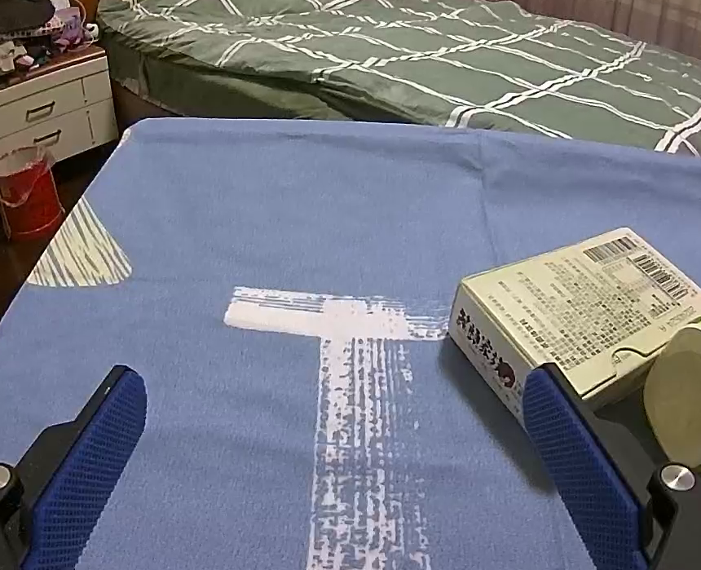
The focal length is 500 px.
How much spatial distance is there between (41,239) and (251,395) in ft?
5.430

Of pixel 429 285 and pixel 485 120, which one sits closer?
pixel 429 285

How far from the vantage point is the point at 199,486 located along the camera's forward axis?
0.528 ft

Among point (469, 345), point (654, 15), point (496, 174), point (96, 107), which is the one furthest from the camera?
point (654, 15)

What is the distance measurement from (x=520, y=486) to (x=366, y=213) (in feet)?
0.578

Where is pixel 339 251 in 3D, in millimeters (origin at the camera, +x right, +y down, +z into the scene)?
(-6, -18, 264)

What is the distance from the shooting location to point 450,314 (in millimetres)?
234

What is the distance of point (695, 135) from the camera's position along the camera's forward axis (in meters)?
0.941

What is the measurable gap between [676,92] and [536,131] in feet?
2.716

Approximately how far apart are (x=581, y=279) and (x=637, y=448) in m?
0.141

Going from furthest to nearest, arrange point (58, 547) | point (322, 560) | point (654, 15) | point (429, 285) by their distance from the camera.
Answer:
point (654, 15)
point (429, 285)
point (322, 560)
point (58, 547)

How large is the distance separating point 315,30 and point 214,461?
148.3 cm

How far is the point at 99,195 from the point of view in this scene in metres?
0.278

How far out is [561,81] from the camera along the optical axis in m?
1.129

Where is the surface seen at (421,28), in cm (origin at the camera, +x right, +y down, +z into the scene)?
(24.9, -85.4, 151.4)

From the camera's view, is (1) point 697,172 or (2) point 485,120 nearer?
(1) point 697,172

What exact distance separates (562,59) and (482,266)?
1394 millimetres

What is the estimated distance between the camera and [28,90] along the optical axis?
1377mm

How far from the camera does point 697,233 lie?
0.959 feet

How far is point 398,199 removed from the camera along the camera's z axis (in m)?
0.299

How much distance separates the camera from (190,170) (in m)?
0.302

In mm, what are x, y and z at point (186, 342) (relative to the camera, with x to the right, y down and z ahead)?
(-72, 26, 211)

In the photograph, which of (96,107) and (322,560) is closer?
(322,560)
